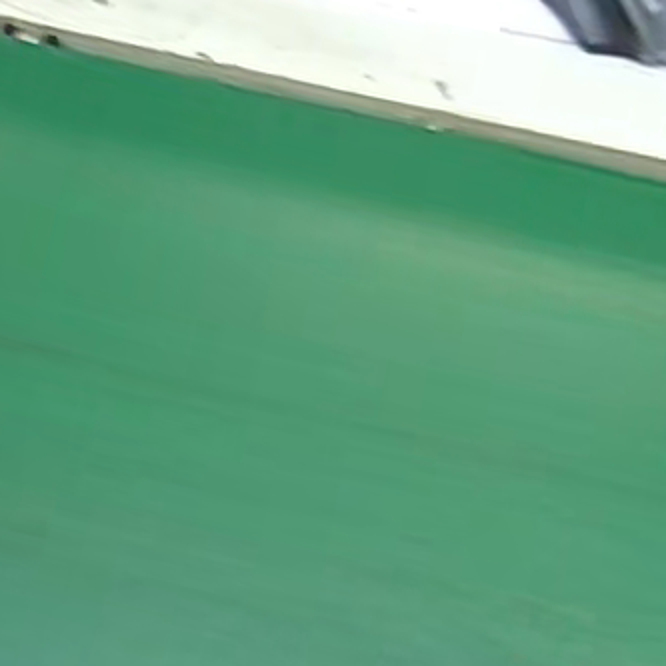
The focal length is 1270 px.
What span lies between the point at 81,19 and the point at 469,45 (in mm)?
145

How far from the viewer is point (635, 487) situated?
1.225 ft

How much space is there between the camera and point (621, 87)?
1.506ft

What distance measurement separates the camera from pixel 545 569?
362 mm

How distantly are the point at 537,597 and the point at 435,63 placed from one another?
20.5 centimetres

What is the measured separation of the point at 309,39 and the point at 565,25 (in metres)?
0.10

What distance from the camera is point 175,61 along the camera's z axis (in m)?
0.46

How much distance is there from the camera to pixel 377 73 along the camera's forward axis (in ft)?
1.50

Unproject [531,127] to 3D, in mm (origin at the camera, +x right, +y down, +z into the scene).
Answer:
(72, -75, 454)

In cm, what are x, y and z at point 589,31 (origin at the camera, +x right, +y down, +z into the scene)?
(9.6, -11.3, 46.4)

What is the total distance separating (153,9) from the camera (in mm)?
472

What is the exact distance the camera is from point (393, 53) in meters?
0.47

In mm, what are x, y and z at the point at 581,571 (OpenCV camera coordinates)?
(69, 66, 359)

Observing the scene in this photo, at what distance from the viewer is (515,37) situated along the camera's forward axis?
0.47 metres

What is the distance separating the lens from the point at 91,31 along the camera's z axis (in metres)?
0.47

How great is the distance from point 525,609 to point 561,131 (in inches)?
7.06

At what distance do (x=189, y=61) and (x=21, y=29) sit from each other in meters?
0.06
